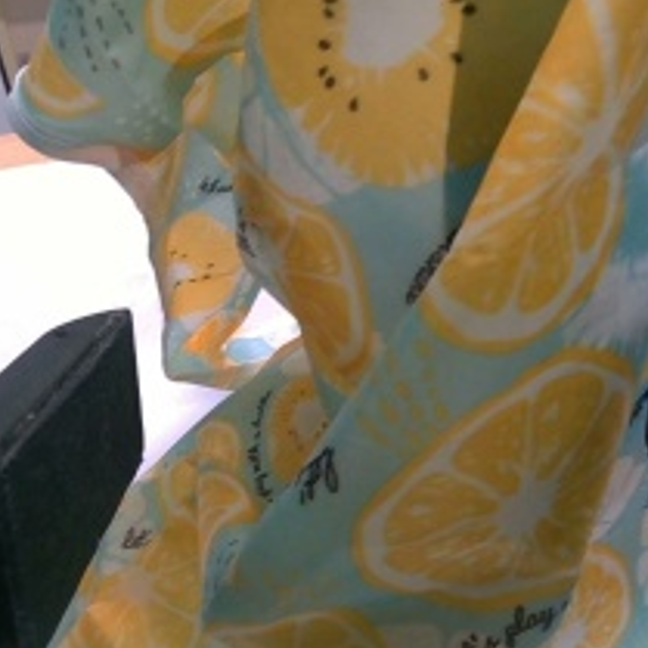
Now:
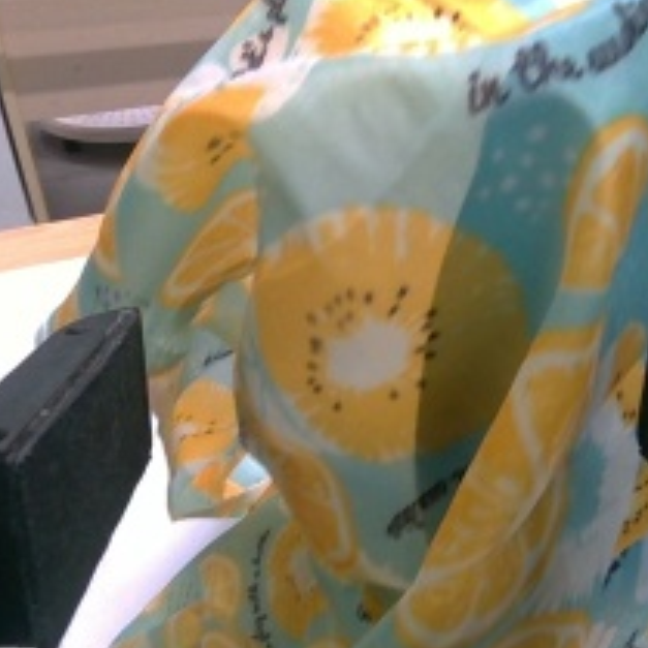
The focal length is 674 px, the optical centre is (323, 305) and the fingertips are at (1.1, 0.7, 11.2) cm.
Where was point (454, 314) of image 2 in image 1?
out of view
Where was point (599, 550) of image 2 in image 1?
out of view
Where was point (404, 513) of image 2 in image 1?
[428, 263]
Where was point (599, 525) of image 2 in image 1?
out of view
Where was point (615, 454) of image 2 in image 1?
out of view
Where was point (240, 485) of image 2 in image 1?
[240, 358]
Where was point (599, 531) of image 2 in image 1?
out of view
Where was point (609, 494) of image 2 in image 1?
out of view
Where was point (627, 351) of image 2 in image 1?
out of view
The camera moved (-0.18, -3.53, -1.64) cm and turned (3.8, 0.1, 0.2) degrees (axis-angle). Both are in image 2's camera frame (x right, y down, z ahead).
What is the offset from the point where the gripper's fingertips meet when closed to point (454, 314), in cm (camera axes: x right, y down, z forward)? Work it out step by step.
In image 1: out of view, so can't triangulate
Depth ≈ 9.4 cm
Right of the camera = (x - centre x) × depth / focal length = (454 - 323) × 9.4 / 674 = 1.8 cm
Down from the camera = (y - centre y) × depth / focal length = (314 - 305) × 9.4 / 674 = 0.1 cm
From the fingertips = (right, down, depth) - fingertips = (1.8, 0.1, 9.4) - (1.1, 0.7, 11.2) = (0.7, -0.6, -1.8) cm
Would closing now pinch that exact spot? maybe
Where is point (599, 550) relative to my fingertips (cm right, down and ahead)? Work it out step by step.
In image 1: out of view, so can't triangulate
Depth ≈ 11.2 cm
Right of the camera = (x - centre x) × depth / focal length = (599 - 323) × 11.2 / 674 = 4.6 cm
Down from the camera = (y - centre y) × depth / focal length = (550 - 305) × 11.2 / 674 = 4.1 cm
From the fingertips = (right, down, depth) - fingertips = (4.6, 4.1, 11.2) - (1.1, 0.7, 11.2) = (3.5, 3.4, 0.0) cm
Would closing now pinch that exact spot? no
